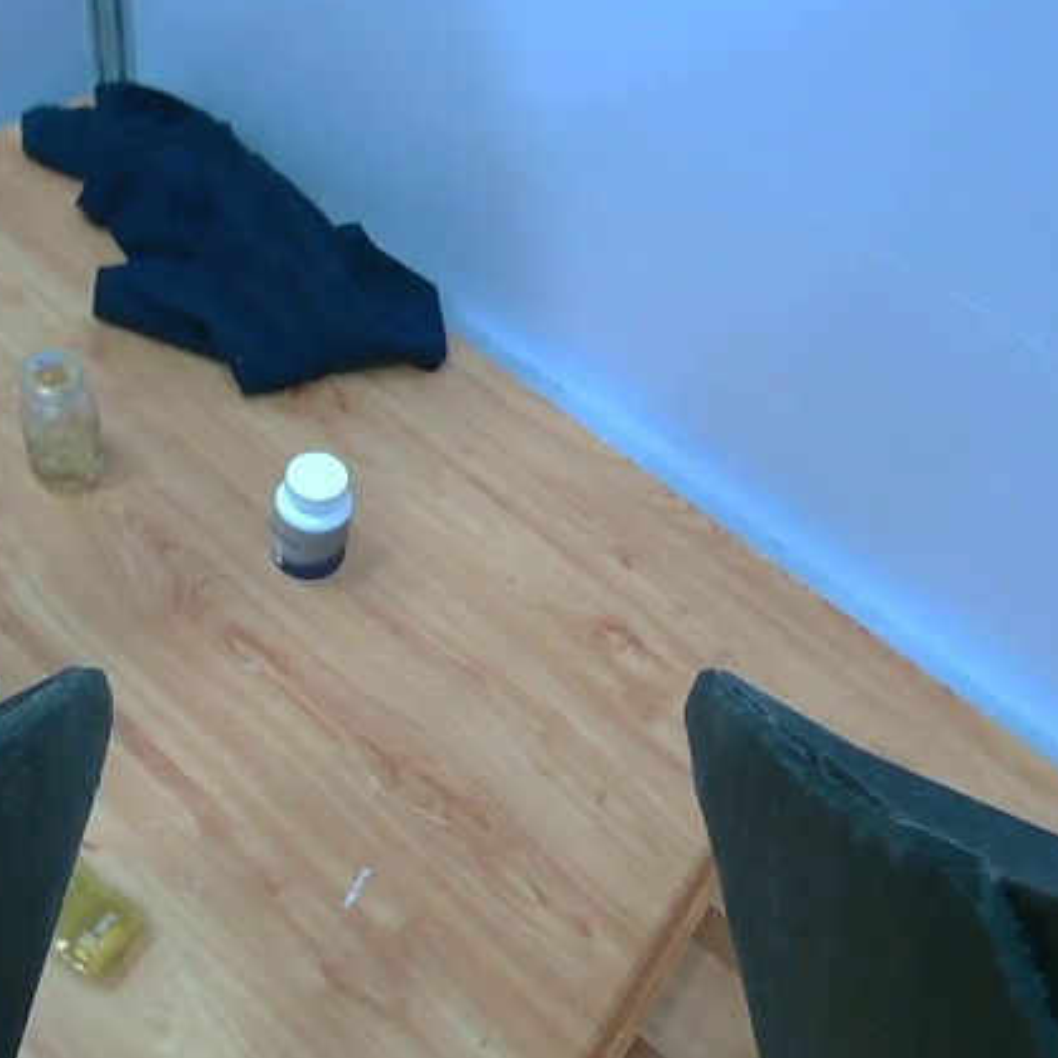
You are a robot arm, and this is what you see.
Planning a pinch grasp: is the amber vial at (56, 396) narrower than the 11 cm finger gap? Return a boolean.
true
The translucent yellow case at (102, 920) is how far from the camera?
The camera is 50.4 cm from the translucent yellow case at (102, 920).
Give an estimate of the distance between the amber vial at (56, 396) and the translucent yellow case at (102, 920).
Best guess: 32.3 cm.
